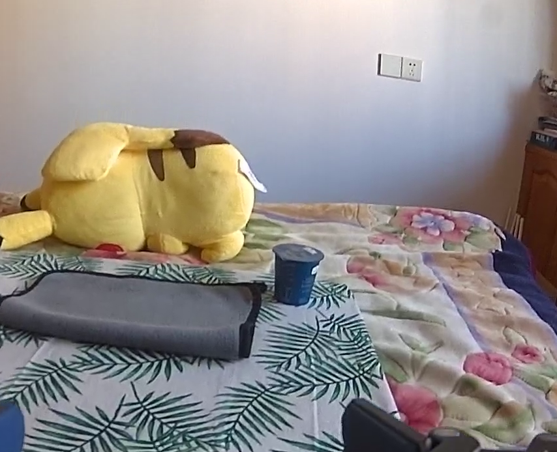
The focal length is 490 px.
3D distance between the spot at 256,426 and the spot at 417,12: 68 inches.
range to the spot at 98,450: 13 inches.
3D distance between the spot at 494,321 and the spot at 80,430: 24 inches.
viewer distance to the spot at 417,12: 66 inches.
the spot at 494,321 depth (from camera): 27 inches.
